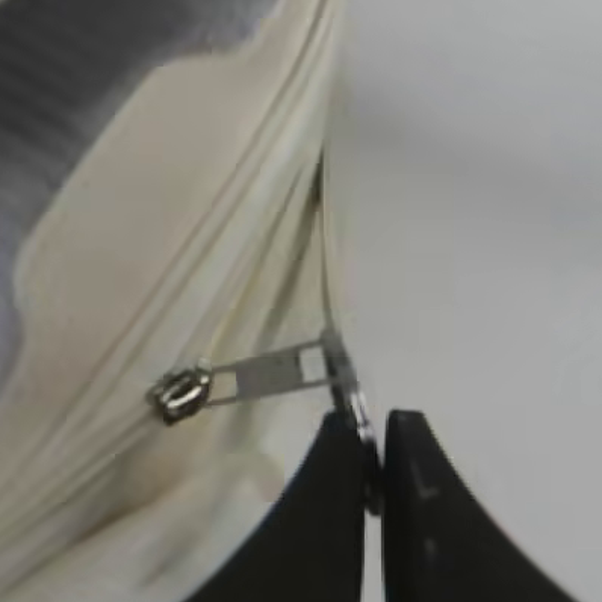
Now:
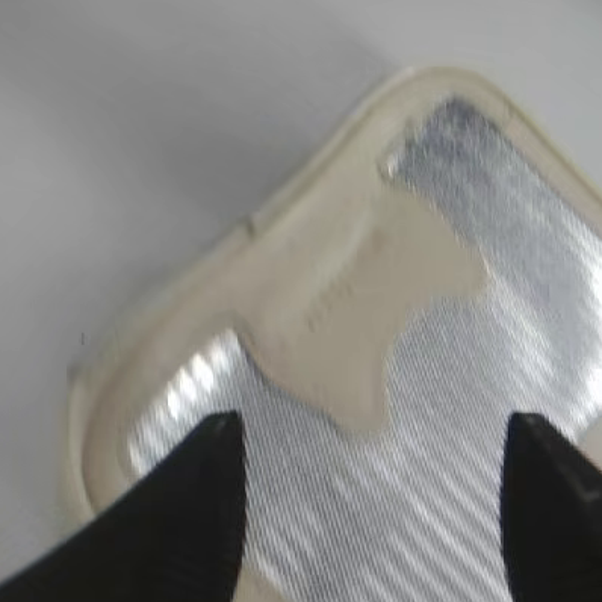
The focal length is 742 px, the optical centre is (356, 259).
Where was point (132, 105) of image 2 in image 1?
out of view
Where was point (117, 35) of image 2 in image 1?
out of view
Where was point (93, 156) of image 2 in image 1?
out of view
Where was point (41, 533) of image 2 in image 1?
out of view
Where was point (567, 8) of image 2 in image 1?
out of view
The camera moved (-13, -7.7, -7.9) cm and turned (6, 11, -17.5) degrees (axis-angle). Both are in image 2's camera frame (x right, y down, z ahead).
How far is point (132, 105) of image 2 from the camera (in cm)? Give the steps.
Match in image 1: out of view, so can't triangulate
Estimated depth: about 37.8 cm
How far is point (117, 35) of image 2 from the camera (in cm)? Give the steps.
Match in image 1: out of view, so can't triangulate
Estimated depth: about 39.5 cm
